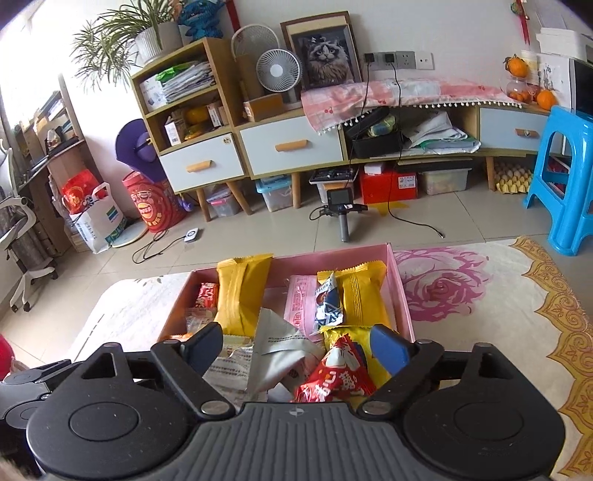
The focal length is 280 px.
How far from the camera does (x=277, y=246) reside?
100.1 centimetres

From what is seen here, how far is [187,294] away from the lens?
1.071 ft

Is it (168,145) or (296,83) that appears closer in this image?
(296,83)

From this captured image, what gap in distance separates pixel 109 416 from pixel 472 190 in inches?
50.68

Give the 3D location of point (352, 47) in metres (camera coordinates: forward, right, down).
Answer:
(0.867, 0.225, -0.886)

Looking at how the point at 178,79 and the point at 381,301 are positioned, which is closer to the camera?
the point at 381,301

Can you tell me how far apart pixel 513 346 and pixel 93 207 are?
1.793 metres

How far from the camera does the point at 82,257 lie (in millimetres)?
1470

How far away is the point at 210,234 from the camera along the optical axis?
1.190 meters

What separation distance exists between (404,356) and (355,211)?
90.0 centimetres

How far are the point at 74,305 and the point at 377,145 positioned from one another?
63.09 inches

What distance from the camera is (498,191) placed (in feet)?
3.107

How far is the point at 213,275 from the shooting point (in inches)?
13.47

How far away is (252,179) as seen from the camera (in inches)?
47.06

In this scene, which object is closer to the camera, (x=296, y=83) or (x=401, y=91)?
(x=401, y=91)

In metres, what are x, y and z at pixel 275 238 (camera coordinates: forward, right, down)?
(1.043, -0.087, -0.088)

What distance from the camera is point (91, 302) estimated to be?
41.53 inches

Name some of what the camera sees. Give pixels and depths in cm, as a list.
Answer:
- pink packet (300,305): 27.6 cm
- red packet (333,374): 17.5 cm
- blue-and-white packet (328,300): 24.5 cm
- small tripod (343,207): 89.2 cm
